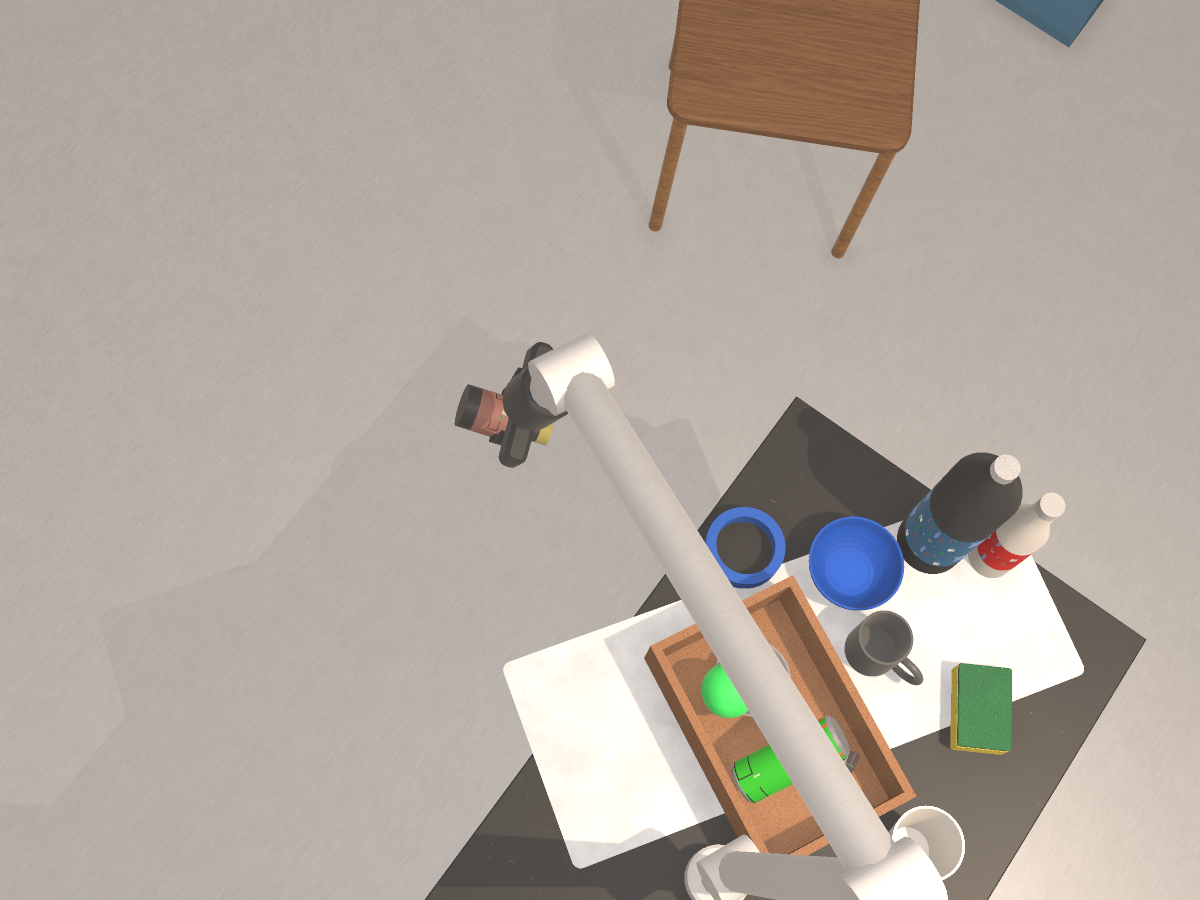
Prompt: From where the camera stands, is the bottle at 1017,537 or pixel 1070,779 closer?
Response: The bottle at 1017,537

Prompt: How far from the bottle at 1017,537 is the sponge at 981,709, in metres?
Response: 0.22 m

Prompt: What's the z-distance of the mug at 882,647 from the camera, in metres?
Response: 1.98 m

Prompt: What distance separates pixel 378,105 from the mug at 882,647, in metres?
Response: 1.79 m

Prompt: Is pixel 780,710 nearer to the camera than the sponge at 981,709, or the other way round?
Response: Pixel 780,710

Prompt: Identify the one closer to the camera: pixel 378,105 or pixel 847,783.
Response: Pixel 847,783

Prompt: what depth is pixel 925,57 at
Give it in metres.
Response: 3.38 m

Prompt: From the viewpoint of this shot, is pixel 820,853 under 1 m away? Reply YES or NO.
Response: NO

